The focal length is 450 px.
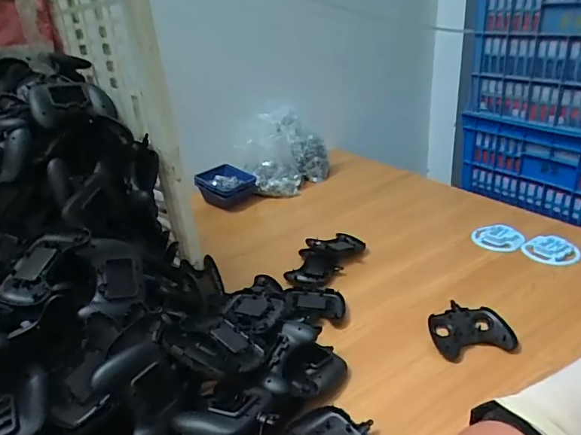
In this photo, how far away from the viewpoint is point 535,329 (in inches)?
29.60

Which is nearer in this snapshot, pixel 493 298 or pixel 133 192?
pixel 133 192

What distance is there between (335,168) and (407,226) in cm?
34.7

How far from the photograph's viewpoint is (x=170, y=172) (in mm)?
765

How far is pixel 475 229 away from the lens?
105.5 centimetres

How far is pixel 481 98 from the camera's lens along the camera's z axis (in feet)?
4.421

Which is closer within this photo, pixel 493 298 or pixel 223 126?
pixel 493 298

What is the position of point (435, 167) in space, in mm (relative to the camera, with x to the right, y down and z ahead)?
(607, -211, 1918)

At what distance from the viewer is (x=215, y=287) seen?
871 mm

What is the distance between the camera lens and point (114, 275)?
60.5cm

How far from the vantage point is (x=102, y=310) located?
1.906ft

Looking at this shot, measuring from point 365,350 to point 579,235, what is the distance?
22.72 inches

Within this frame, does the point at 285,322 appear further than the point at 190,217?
No

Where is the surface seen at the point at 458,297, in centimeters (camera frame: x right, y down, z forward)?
(31.1, 14.9, 84.7)

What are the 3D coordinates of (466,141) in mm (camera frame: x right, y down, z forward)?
(560, -244, 1455)

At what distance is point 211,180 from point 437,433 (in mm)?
834

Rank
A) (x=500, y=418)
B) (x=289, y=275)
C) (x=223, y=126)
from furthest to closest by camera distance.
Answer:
(x=223, y=126), (x=289, y=275), (x=500, y=418)

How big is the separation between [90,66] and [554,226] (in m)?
1.007

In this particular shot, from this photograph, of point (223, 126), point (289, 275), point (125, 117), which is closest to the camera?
point (125, 117)

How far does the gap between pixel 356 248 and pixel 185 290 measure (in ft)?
1.356

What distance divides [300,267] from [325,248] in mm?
67

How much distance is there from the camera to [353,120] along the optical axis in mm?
1628

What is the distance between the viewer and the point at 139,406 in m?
0.533
